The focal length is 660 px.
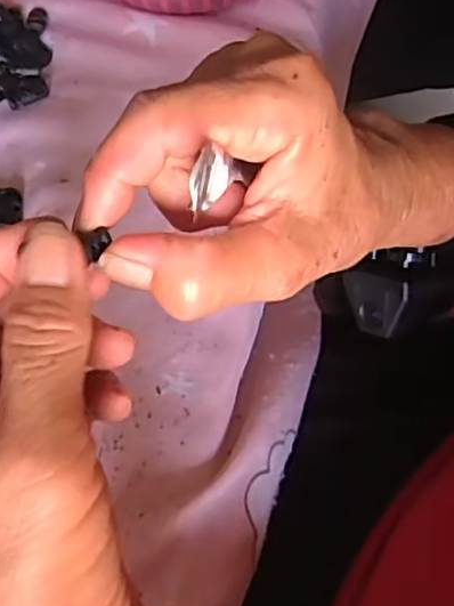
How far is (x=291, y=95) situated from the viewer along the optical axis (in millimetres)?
187

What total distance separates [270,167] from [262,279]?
0.111 feet

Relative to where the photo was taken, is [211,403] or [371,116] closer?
[371,116]

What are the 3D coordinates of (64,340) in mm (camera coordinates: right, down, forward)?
(-41, 9, 167)

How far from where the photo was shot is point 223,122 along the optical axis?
183 millimetres

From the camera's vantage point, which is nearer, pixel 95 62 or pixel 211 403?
pixel 211 403

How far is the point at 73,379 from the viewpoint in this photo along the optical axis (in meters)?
0.17

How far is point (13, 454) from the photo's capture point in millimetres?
152

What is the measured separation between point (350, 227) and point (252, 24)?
0.852 ft

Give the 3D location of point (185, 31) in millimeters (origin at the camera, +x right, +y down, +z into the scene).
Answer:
(-27, -183, 423)

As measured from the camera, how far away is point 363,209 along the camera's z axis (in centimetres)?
22.2

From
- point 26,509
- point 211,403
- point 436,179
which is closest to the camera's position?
point 26,509

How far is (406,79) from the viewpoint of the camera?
645 millimetres

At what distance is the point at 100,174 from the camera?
0.618 ft

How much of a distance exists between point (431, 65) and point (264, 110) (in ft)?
1.66

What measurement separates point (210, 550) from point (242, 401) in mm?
67

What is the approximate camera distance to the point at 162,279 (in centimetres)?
19.5

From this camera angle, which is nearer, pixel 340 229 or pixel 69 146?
pixel 340 229

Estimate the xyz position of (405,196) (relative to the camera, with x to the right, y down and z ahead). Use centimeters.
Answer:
(6.3, -3.9, 24.6)

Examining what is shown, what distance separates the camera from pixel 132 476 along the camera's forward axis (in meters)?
0.29

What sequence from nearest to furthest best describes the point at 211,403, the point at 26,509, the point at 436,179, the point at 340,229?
the point at 26,509 < the point at 340,229 < the point at 436,179 < the point at 211,403

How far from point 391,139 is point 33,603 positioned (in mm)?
194

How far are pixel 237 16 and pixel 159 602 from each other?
1.131 feet
